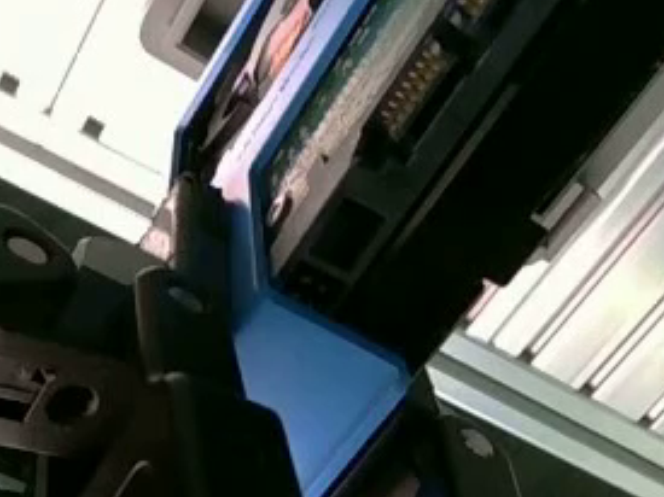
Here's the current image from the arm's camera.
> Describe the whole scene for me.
A blue frame or holder runs diagonally through the middle, next to a green circuit board and a black part with a metal-pinned connector. Dark mechanical parts fill the lower left. Behind them are pale surfaces, including a white panel with small dark holes and a ribbed area on the right.
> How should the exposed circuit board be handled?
By its edges, avoiding pins and components
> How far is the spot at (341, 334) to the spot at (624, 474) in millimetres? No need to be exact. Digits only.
434
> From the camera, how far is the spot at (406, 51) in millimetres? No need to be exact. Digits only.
124
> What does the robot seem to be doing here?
Handling or inspecting electronic hardware
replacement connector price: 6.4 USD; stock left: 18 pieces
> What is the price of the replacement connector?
6.4 USD
